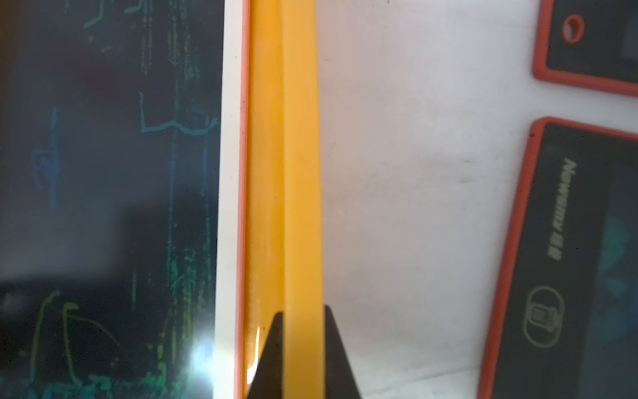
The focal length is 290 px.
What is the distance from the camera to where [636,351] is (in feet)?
0.395

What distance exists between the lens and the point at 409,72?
0.126 m

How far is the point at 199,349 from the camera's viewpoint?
121 millimetres

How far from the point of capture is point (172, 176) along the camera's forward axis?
0.118 meters

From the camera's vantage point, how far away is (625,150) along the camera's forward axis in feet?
0.396

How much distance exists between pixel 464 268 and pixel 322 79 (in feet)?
0.310

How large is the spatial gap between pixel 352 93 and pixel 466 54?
0.165ft

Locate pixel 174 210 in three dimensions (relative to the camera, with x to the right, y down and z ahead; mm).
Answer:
(-62, 4, 119)

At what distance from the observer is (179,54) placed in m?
0.116

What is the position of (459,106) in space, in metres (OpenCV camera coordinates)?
(0.059, -0.037, 0.125)

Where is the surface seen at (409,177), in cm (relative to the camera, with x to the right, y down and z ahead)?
(3.8, -1.0, 12.6)

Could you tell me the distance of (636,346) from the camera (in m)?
0.120

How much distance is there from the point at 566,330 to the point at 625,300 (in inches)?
0.91

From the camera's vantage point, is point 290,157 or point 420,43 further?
point 420,43

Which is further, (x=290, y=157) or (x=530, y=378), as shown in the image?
(x=530, y=378)

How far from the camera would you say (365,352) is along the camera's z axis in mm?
127

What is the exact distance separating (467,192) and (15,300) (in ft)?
0.661

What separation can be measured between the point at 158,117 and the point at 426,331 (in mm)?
139

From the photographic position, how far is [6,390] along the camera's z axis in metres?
0.124

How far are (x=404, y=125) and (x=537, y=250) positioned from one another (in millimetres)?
68
